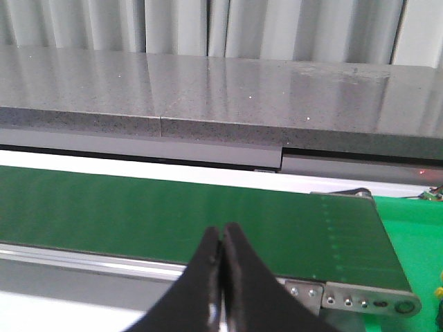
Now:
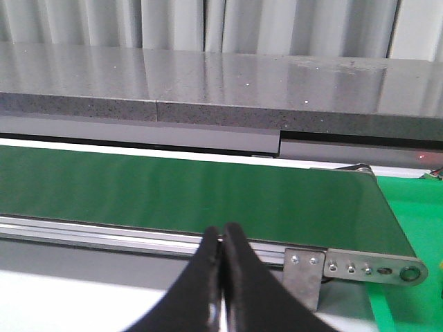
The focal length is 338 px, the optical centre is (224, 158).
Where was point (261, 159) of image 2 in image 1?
[264, 175]
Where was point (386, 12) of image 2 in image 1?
[390, 18]
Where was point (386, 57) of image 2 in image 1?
[390, 61]
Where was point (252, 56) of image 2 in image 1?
[256, 62]
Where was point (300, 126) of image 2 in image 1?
[301, 143]
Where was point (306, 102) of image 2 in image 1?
[308, 118]
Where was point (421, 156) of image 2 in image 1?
[421, 173]
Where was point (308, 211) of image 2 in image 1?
[308, 241]
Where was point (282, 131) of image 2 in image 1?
[284, 148]
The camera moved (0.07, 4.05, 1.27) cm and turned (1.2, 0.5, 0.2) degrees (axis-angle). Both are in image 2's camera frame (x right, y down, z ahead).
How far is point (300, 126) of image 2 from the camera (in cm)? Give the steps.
In image 1: (301, 143)
Lens distortion: small
Corrected for the turn = (301, 143) rotated by (-1.2, -0.5, -0.2) degrees = (298, 150)
Parallax in y = 150 - 126 = 24 px
Pixels from centre = 150 - 158 = -8 px
Depth = (focal length * move down - pixels from centre * move ahead) / parallax = (338 * 4.05 - (-8) * 1.27) / 24 = (1368.9 - (-10.16)) / 24 = 1379.06 / 24 = 57.5 cm
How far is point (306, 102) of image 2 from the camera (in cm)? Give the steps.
In image 1: (308, 118)
Lens distortion: small
Corrected for the turn = (308, 118) rotated by (-1.2, -0.5, -0.2) degrees = (305, 125)
Parallax in y = 125 - 102 = 23 px
Pixels from centre = 125 - 158 = -33 px
Depth = (focal length * move down - pixels from centre * move ahead) / parallax = (338 * 4.05 - (-33) * 1.27) / 23 = (1368.9 - (-41.91)) / 23 = 1410.81 / 23 = 61.3 cm
